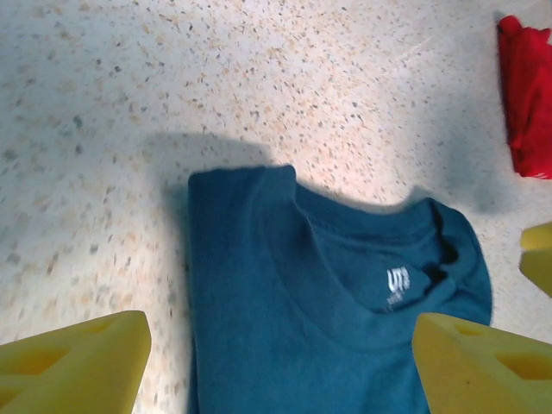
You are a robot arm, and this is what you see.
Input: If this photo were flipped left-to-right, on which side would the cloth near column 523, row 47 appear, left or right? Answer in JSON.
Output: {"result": "left"}
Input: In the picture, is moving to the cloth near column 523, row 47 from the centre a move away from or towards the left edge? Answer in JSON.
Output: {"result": "away from"}
